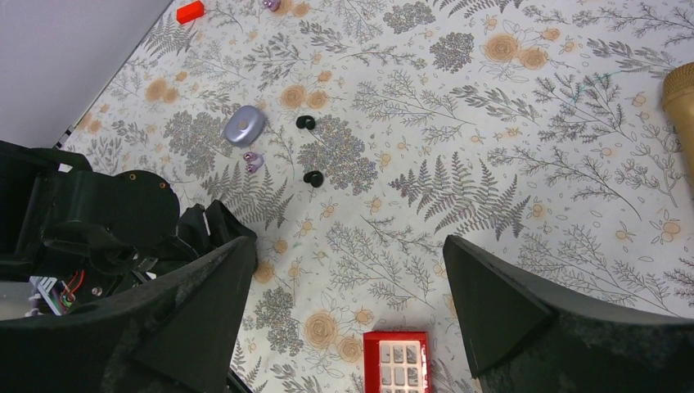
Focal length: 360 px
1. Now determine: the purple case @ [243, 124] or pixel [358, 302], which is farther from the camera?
purple case @ [243, 124]
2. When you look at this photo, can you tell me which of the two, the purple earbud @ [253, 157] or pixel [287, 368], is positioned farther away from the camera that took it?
purple earbud @ [253, 157]
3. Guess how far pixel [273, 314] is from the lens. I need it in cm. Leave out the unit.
43.6
